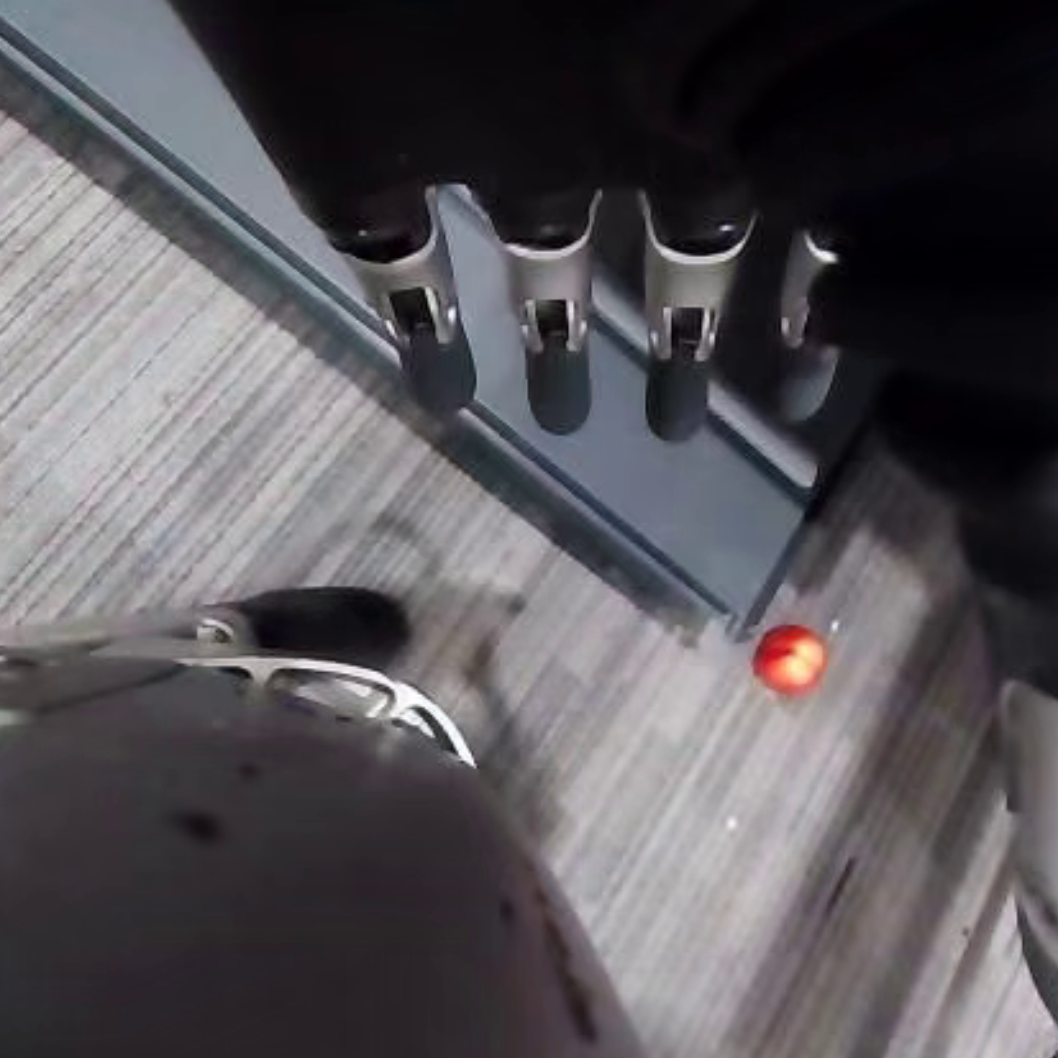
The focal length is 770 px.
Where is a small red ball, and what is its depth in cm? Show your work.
Location: (790, 659)
Edge pixels: (754, 659), (826, 659)
Apparent size = 826 - 754 = 72 px
Actual size: about 4.7 cm
Distance = focal length * actual size / apparent size = 770 * 4.7 / 72 = 50.3 cm
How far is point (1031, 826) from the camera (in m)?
0.094
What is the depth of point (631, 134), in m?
0.078
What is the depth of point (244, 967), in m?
0.061
